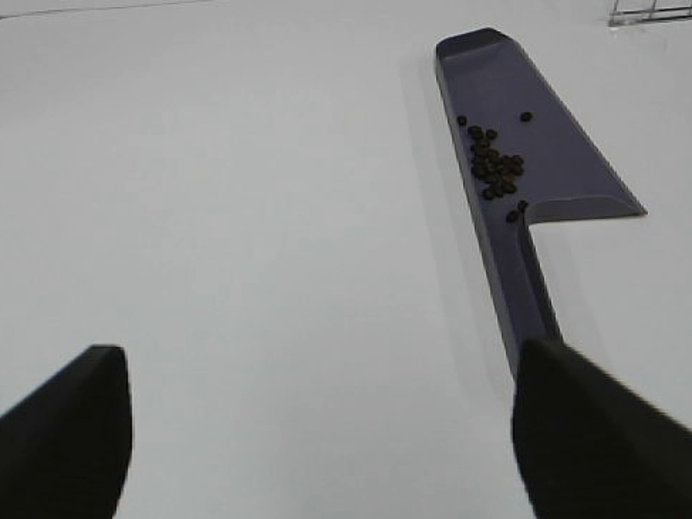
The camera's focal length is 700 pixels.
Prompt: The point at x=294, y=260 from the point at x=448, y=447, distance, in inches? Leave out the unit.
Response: 6.1

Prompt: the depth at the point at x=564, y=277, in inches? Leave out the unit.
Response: 17.9

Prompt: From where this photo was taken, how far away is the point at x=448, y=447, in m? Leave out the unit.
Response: 0.385

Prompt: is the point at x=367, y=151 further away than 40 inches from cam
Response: no

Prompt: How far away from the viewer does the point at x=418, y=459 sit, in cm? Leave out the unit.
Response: 38.1

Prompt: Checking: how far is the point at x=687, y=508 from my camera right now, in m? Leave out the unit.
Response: 0.075

